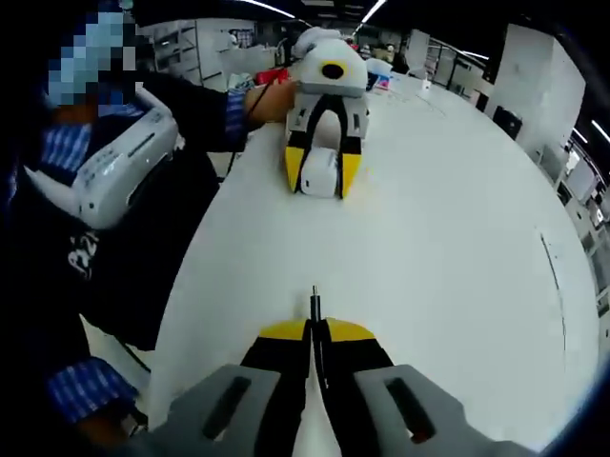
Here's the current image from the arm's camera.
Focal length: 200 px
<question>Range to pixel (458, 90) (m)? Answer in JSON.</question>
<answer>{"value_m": 4.077}</answer>
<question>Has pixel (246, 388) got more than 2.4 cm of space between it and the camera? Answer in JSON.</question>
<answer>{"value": true}</answer>
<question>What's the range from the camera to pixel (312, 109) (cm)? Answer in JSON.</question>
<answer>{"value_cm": 20.5}</answer>
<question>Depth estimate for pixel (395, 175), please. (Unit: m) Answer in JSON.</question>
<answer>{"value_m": 0.253}</answer>
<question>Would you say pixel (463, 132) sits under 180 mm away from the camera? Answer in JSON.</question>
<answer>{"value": false}</answer>
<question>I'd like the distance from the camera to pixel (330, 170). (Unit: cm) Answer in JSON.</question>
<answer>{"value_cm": 19.1}</answer>
